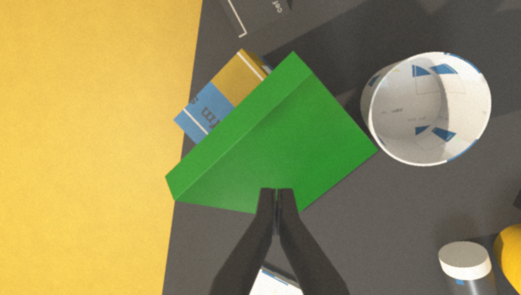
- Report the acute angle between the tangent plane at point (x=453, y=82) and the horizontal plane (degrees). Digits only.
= 85
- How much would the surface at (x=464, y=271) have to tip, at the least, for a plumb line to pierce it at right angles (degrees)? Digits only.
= 23
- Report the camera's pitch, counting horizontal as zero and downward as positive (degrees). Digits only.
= 74
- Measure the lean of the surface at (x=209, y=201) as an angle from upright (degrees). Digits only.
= 38
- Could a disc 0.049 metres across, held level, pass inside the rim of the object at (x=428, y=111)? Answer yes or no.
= Yes.
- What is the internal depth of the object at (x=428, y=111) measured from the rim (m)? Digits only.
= 0.078
